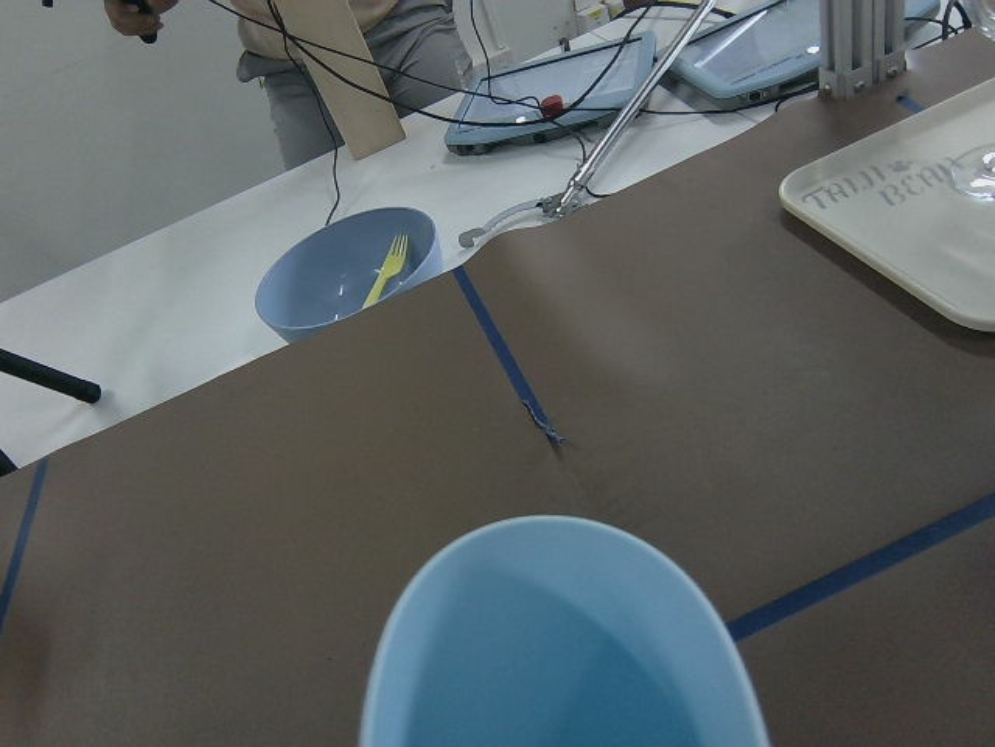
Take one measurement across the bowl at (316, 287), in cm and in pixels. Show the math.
True size ≈ 19.5 cm
Edges: (257, 309), (435, 226)
Size in the image = √((435 - 257)² + (309 - 226)²) = 196 px
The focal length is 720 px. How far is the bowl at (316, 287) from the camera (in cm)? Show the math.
Distance from the camera = focal length · true size / size in the image = 720 · 19.5 / 196 = 71.6 cm
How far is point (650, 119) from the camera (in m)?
0.933
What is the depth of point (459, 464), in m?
0.468
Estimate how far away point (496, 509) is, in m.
0.433
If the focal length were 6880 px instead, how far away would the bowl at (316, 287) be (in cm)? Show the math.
Distance from the camera = focal length · true size / size in the image = 6880 · 19.5 / 196 = 684.5 cm
